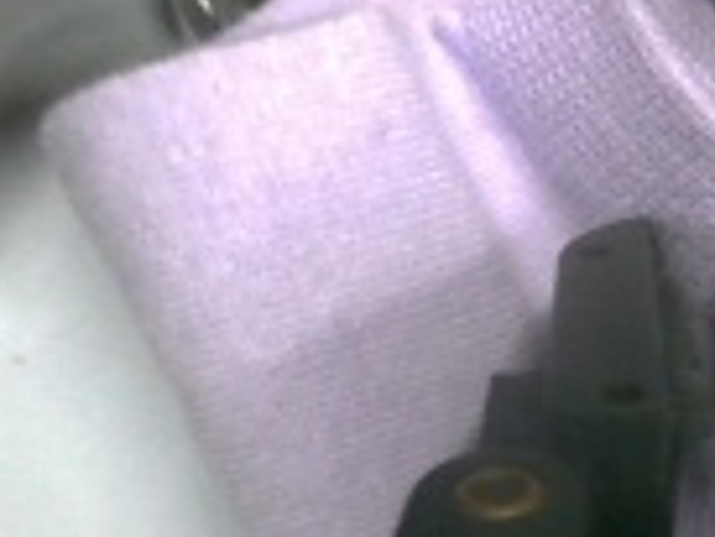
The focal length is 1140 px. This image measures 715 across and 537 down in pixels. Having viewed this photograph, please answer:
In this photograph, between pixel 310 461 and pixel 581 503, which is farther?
pixel 310 461

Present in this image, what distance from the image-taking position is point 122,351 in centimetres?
11.8

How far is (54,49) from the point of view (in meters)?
0.12

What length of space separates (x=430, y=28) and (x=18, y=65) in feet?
0.16

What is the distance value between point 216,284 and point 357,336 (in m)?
0.01

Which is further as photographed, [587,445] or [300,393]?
[300,393]

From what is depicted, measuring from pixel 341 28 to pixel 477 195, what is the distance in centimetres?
1.8

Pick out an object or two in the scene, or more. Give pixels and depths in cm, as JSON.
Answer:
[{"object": "folded lilac cloth", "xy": [352, 221], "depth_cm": 9.2}]

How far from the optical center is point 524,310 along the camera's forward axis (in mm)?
93

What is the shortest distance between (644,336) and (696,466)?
0.056ft

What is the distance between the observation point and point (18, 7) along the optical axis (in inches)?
4.93

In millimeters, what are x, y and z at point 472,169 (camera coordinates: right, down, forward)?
(10, -8, 94)

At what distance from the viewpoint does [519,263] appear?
0.306ft

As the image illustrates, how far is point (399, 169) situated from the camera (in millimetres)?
93

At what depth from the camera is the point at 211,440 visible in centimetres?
9.2

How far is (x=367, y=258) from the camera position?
92 millimetres

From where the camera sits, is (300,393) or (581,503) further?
(300,393)

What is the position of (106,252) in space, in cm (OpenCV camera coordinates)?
(-1.9, -0.1, 9.5)
